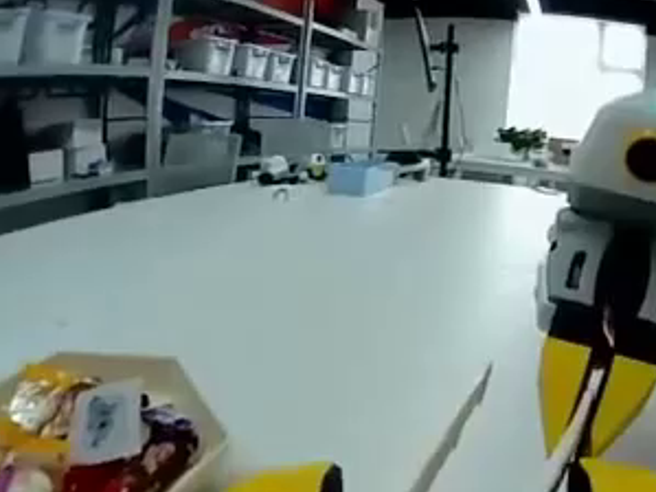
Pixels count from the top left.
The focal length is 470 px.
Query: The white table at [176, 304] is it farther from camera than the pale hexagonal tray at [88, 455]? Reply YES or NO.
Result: YES.
